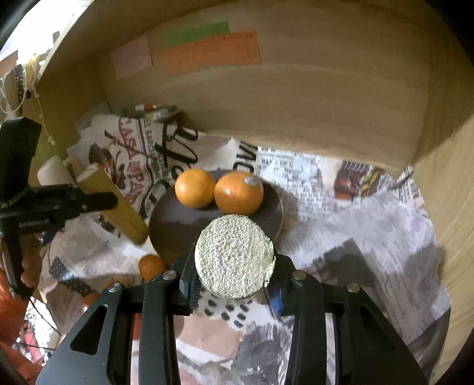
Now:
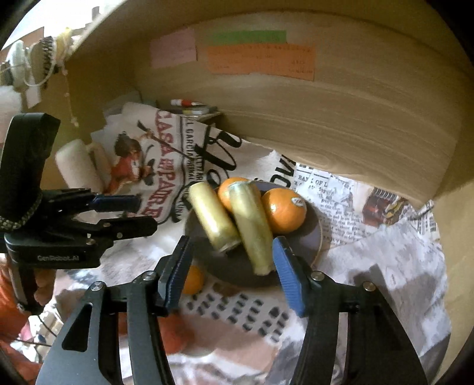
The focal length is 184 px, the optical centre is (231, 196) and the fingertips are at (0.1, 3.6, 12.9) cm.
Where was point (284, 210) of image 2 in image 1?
[237, 192]
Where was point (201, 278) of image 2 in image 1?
[159, 264]
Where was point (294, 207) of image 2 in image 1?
[248, 187]
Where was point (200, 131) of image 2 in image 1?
[158, 131]
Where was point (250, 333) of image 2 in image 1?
[213, 318]
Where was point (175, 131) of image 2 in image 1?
[136, 134]
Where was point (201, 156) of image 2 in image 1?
[163, 154]
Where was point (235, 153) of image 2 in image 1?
[194, 147]
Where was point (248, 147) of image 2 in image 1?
[206, 139]
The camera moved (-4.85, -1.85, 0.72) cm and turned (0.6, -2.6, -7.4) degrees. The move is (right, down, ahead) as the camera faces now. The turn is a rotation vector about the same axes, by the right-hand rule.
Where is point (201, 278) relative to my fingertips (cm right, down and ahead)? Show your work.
In image 1: (159, 264)
Lens distortion: too large to triangulate
Depth ≈ 19.0 cm
Right of the camera ≈ -3.4 cm
Down from the camera ≈ 9.3 cm
Offset = (right, down, depth) - fingertips = (-3.4, 9.3, 19.0) - (0.1, 3.6, 12.9) = (-3.5, 5.7, 6.1) cm
Between the fingers? no
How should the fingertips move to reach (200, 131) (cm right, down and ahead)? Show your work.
In image 1: (158, 131)
Lens distortion: too large to triangulate
Depth ≈ 29.4 cm
Right of the camera ≈ -5.2 cm
Down from the camera ≈ -11.0 cm
Offset = (right, down, depth) - fingertips = (-5.2, -11.0, 29.4) - (0.1, 3.6, 12.9) = (-5.3, -14.6, 16.5) cm
Between the fingers? no
